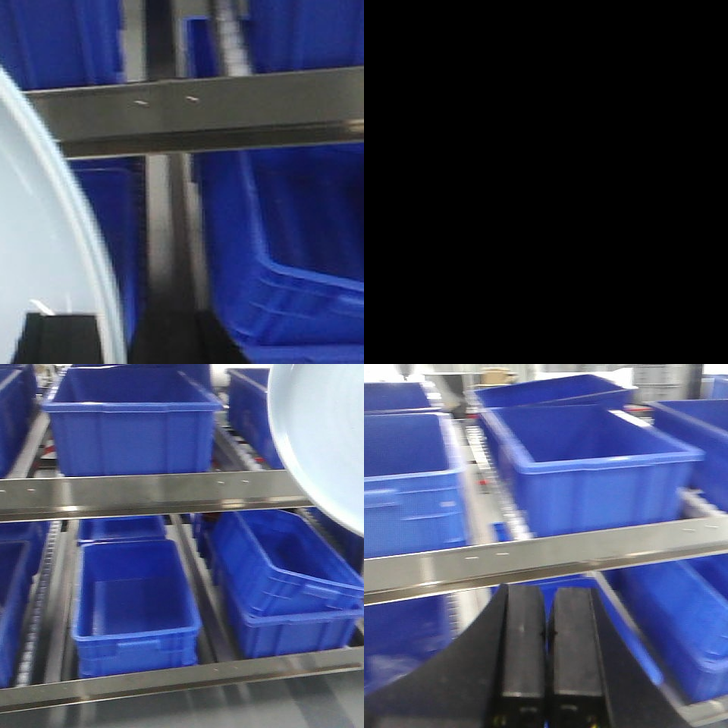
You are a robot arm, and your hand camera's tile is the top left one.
Between the surface at (267,179) and the surface at (330,85), which is at greater depth?
The surface at (267,179).
What's the distance from my viewpoint to the surface at (161,112)?
~779 mm.
which one is more distant the surface at (66,30) or the surface at (314,324)
The surface at (314,324).
What is the true 3D distance from the surface at (343,71) to the surface at (267,179)?
~733 mm.
